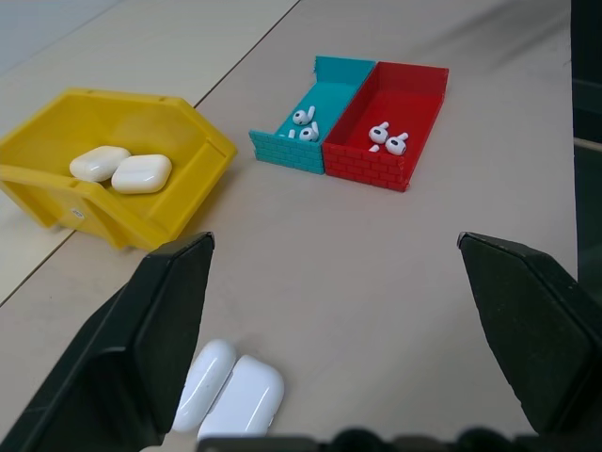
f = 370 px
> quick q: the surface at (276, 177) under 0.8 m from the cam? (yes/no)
Yes.
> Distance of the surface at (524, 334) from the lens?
74 mm.
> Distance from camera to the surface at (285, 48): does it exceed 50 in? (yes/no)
No.
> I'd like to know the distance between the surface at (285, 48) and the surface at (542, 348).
503 mm.
